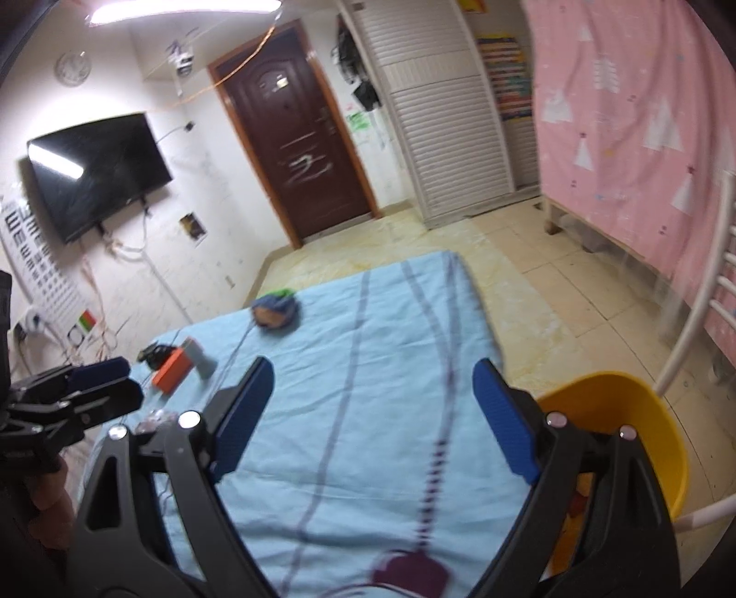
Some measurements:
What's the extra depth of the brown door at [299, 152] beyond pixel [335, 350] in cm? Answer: ~198.2 cm.
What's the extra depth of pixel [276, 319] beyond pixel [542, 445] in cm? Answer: ~24.9 cm.
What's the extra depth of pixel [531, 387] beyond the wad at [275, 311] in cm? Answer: ~54.4 cm.
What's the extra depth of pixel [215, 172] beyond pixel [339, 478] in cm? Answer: ~190.4 cm.
